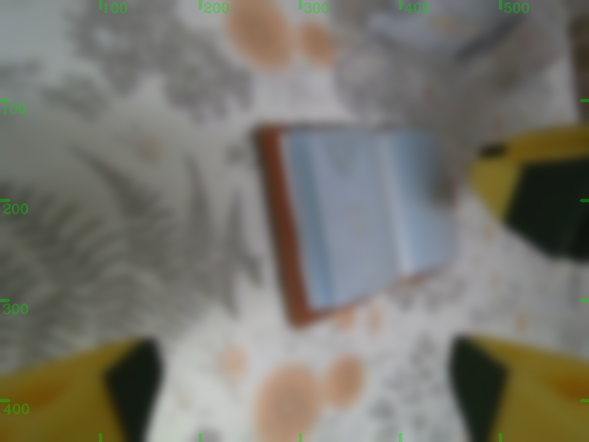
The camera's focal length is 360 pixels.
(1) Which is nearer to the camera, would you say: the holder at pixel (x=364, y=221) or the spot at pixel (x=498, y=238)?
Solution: The holder at pixel (x=364, y=221).
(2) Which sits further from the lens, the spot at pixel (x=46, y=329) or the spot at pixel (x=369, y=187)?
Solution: The spot at pixel (x=369, y=187).
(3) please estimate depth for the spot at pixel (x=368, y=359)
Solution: ~21.7 centimeters.
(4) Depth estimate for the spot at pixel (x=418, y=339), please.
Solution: ~24.9 centimeters.
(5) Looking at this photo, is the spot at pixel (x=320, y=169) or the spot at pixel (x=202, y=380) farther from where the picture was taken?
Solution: The spot at pixel (x=320, y=169).
